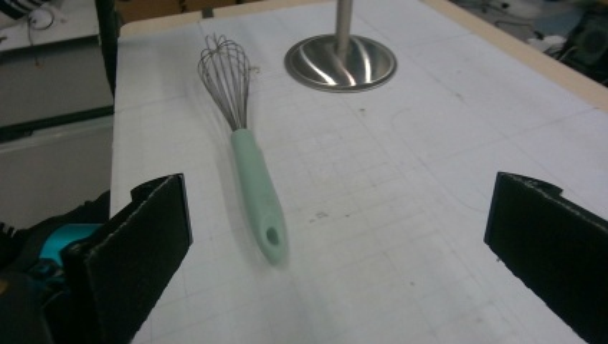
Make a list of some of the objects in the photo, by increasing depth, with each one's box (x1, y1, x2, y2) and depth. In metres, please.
metal paper towel holder: [284, 0, 397, 92]; 0.396 m
whisk with green handle: [198, 34, 287, 264]; 0.405 m

